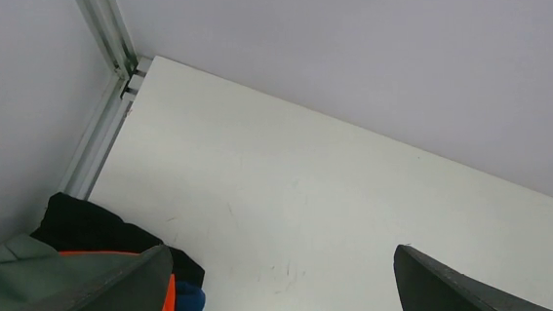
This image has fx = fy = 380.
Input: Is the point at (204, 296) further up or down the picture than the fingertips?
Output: The point at (204, 296) is further down in the picture.
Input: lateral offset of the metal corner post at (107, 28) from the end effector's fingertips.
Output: Just about 8.3 in to the left.
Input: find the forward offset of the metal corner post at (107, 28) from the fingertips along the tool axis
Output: About 14.7 in, forward only.
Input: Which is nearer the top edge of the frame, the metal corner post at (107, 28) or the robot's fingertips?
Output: The metal corner post at (107, 28) is nearer the top of the frame than the robot's fingertips.
